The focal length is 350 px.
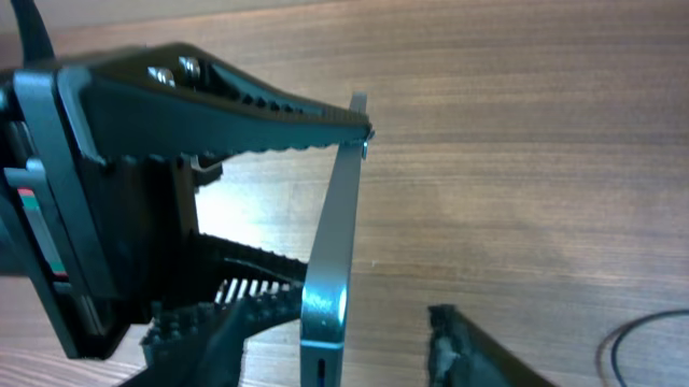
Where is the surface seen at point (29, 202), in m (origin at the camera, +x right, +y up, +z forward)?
(-0.085, -0.003, 0.095)

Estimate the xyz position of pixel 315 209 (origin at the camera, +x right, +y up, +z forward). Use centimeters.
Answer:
(-3.0, -2.0, 41.4)

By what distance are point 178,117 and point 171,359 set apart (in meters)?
0.058

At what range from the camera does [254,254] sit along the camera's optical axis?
168mm

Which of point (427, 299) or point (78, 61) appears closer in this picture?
point (78, 61)

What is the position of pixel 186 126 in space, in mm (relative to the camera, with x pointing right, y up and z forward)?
(-41, 18, 92)

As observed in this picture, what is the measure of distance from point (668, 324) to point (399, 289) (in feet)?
0.806

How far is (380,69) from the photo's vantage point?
0.462 metres

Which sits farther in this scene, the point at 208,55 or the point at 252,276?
the point at 252,276

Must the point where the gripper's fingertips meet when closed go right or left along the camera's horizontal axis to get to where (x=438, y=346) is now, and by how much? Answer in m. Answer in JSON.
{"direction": "right", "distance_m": 0.026}

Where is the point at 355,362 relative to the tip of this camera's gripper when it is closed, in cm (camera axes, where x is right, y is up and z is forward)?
(1.5, -13.9, 26.0)

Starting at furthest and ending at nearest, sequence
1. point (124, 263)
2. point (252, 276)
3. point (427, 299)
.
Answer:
point (427, 299)
point (252, 276)
point (124, 263)

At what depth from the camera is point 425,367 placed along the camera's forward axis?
34.3 cm

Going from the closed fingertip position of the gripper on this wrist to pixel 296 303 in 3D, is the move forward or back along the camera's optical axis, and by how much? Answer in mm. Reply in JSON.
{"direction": "forward", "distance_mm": 46}

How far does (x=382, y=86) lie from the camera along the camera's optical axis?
17.85 inches

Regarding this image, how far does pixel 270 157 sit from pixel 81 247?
353 millimetres

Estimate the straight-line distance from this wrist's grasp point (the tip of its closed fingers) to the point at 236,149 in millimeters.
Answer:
56

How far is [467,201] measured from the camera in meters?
0.387

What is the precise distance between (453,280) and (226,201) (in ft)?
0.930

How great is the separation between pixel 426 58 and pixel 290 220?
27.4 centimetres

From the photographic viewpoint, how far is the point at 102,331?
0.124 m

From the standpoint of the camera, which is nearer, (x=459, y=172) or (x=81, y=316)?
(x=81, y=316)

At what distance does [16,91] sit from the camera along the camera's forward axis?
0.263 ft

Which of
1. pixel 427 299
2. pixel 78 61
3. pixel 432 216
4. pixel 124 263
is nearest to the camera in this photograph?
pixel 78 61

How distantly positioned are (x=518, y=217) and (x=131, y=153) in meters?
0.375

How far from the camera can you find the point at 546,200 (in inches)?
14.68

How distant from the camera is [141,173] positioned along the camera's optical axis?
12.2 centimetres
